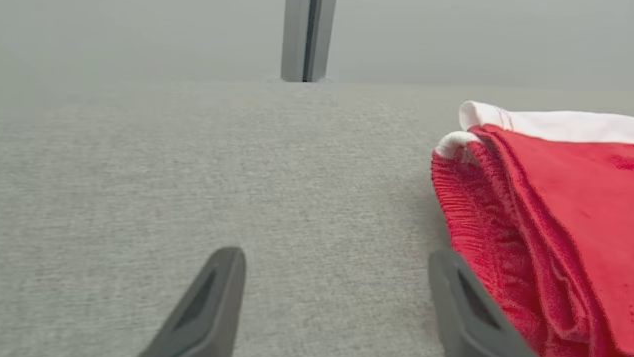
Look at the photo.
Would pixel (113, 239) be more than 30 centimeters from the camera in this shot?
no
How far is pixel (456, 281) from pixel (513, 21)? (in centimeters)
70.2 centimeters
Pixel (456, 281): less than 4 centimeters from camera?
no
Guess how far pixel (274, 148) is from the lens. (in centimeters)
27.0 centimeters
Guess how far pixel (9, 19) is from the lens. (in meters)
0.566 meters
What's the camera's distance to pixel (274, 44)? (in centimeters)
64.5 centimeters
